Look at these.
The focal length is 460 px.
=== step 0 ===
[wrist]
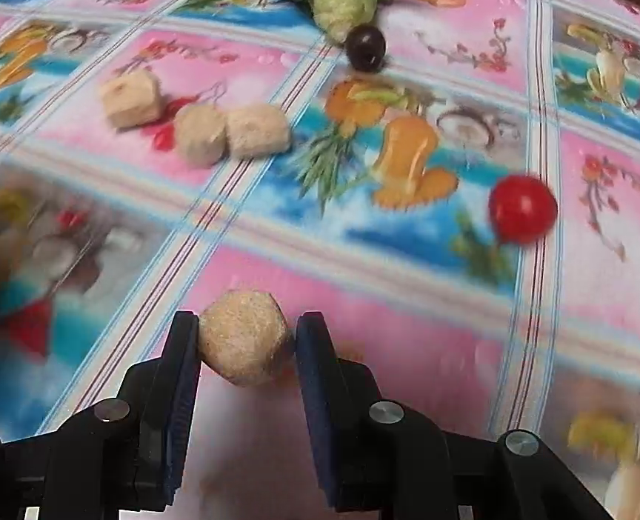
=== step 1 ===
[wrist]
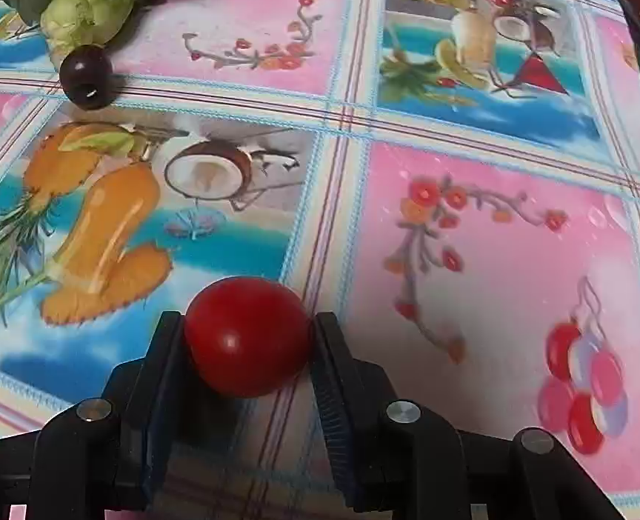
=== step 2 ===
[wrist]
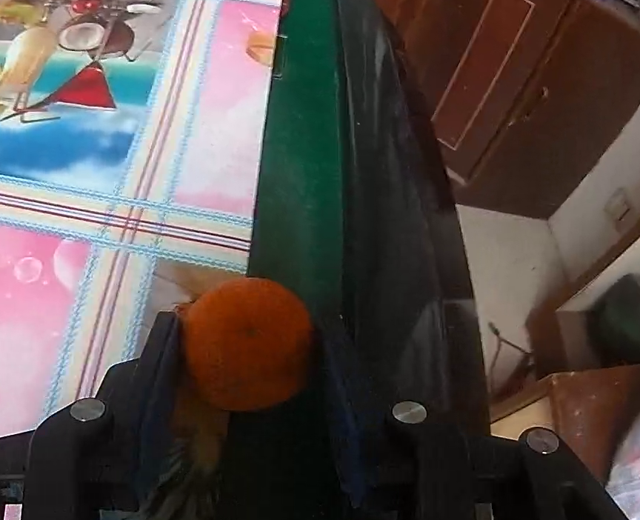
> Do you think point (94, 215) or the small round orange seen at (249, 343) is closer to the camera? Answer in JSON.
{"answer": "small round orange seen at (249, 343)"}
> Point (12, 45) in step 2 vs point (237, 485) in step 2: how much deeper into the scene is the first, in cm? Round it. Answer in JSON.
{"answer_cm": 5}
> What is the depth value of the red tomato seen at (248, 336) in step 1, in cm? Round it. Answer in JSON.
{"answer_cm": 10}
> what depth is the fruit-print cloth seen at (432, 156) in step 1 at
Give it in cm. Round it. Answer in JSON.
{"answer_cm": 18}
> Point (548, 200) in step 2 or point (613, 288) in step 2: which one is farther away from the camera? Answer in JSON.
{"answer": "point (548, 200) in step 2"}
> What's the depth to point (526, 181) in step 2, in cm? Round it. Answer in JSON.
{"answer_cm": 124}
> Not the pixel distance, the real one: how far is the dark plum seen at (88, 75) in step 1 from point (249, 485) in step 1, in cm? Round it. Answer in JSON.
{"answer_cm": 17}
